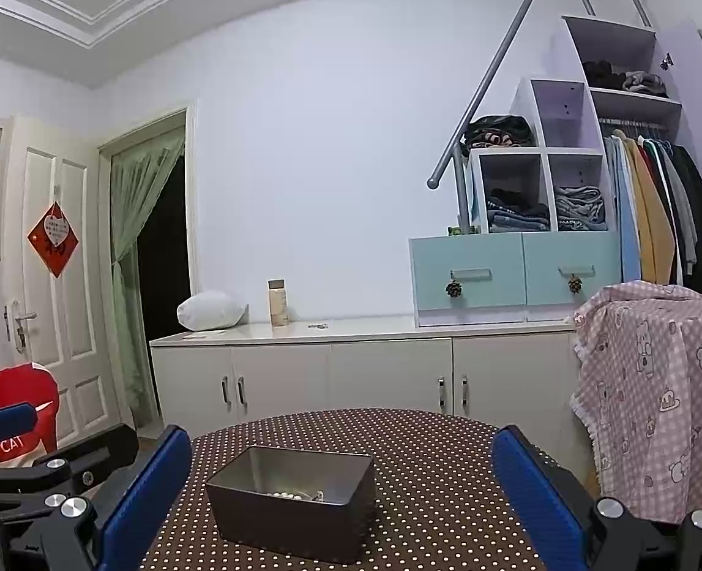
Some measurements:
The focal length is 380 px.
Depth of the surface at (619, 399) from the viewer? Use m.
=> 0.8 meters
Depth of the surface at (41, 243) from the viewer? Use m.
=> 1.5 meters
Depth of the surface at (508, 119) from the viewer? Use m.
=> 1.2 meters
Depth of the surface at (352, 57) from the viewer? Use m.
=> 1.6 meters
